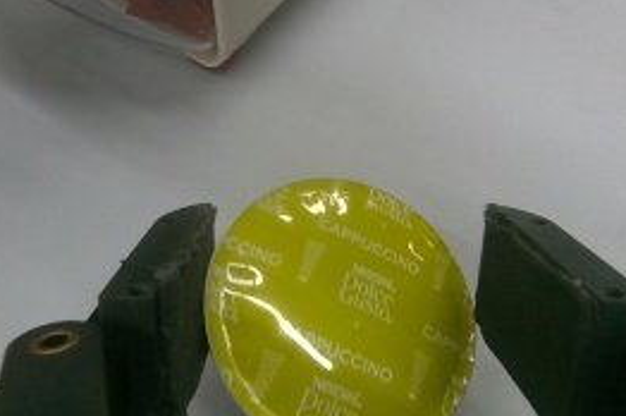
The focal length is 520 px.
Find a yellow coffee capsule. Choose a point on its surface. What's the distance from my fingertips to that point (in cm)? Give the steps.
Where the fingertips would meet: at (341, 235), depth: about 11.2 cm
Yellow coffee capsule: at (340, 319), depth: about 8.8 cm
Ahead = object depth - fingertip depth = 8.8 - 11.2 = -2.4 cm
Right of the fingertips: about -0.2 cm
Down from the fingertips: about 1.3 cm
Straight-line distance = sqrt(ahead^2 + right^2 + down^2) = sqrt((-2.4)^2 + (-0.2)^2 + 1.3^2) = 2.7 cm
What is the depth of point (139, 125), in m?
0.159
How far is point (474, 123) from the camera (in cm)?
16.5
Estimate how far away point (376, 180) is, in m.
0.153
